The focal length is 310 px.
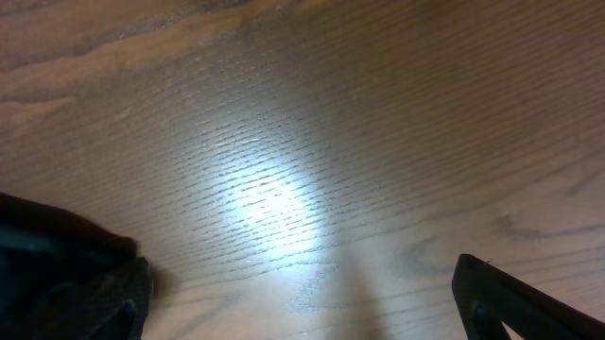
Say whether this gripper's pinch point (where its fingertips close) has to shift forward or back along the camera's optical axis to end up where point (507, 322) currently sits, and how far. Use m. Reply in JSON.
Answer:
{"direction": "back", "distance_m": 0.025}

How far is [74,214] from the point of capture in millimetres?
214

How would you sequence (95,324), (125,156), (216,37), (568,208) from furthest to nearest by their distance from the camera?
1. (568,208)
2. (125,156)
3. (216,37)
4. (95,324)

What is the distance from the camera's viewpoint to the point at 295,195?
212 millimetres

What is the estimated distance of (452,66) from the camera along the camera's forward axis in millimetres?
179

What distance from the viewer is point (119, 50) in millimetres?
170

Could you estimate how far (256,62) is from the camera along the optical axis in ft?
0.574

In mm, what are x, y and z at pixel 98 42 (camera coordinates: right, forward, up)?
(-111, 167, 70)

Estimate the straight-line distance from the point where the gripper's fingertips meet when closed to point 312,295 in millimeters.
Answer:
175

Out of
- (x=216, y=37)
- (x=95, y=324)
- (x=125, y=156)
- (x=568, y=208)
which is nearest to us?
(x=95, y=324)

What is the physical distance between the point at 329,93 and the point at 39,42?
0.163m

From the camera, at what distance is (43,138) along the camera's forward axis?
189 mm

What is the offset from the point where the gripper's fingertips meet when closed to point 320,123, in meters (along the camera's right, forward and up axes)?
(0.013, 0.097, 0.063)

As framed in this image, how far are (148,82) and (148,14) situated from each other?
0.036 meters

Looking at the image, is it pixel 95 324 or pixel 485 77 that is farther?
pixel 485 77

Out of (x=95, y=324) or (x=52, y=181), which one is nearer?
(x=95, y=324)

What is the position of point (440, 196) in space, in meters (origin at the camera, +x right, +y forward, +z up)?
(0.101, 0.218, -0.020)

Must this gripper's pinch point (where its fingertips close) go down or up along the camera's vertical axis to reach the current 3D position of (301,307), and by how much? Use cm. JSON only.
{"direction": "down", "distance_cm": 8.3}

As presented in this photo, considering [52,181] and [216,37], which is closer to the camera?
[216,37]

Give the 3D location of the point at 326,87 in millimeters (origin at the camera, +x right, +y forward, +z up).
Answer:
(16, 182, 48)

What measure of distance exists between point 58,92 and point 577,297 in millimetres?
427

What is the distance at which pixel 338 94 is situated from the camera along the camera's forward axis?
184 millimetres

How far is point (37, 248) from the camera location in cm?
19.8

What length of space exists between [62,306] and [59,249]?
0.589 feet

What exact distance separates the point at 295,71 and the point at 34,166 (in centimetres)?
18.0

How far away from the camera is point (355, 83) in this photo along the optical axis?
182mm

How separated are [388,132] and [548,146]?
0.111 metres
